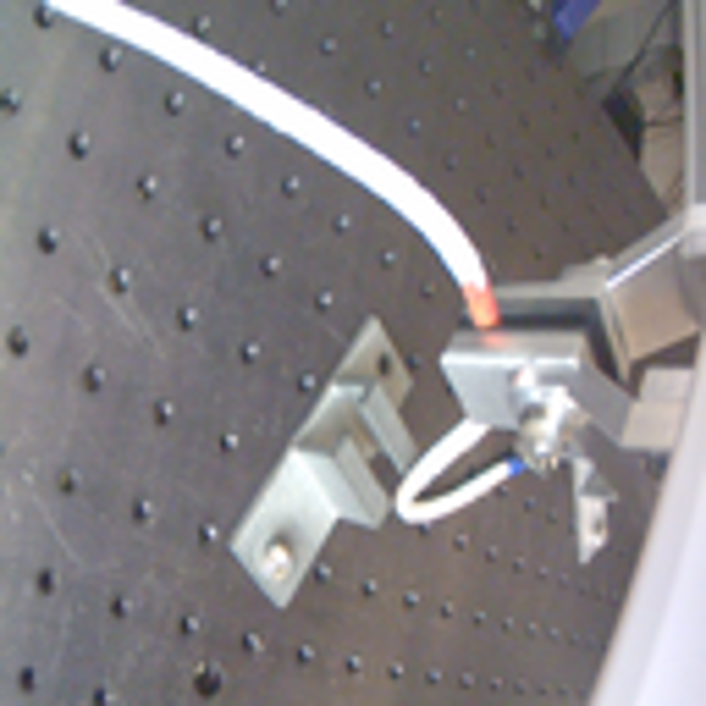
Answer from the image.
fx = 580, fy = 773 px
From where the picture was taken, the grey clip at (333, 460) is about 18.9 centimeters away.
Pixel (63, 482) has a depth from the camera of 16.1 centimeters.
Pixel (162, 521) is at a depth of 18.0 centimeters.
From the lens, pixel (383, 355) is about 23.8 centimeters away.
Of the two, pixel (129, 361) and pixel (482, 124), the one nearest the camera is pixel (129, 361).
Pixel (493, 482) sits 27.2 centimeters from the camera.
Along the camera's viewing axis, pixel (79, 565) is 16.3 centimeters out.
